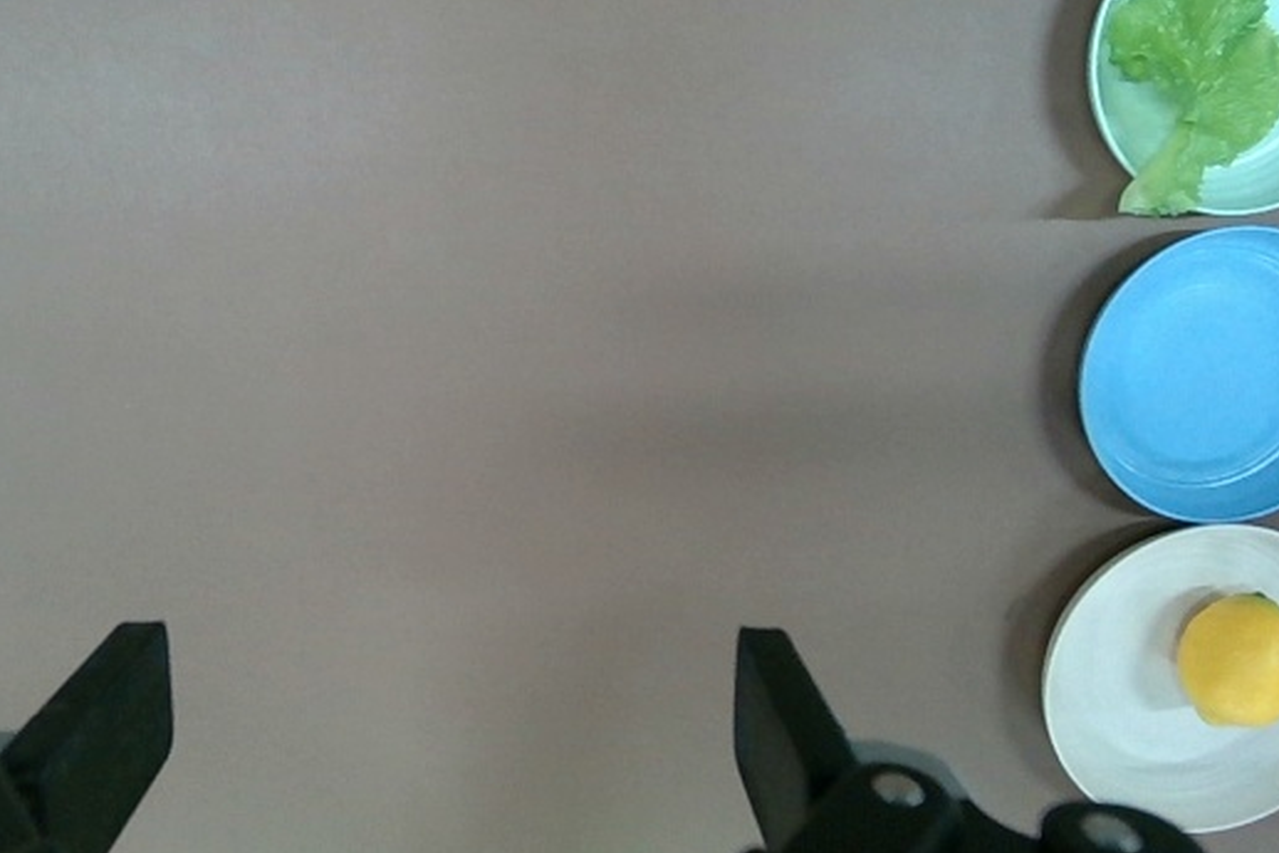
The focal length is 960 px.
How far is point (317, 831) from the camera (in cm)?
67.7
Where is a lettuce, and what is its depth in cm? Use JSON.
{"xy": [1188, 35], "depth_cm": 59.4}
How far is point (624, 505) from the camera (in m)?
0.65
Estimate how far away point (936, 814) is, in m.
0.10
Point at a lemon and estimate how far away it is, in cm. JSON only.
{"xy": [1238, 641], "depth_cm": 62.6}
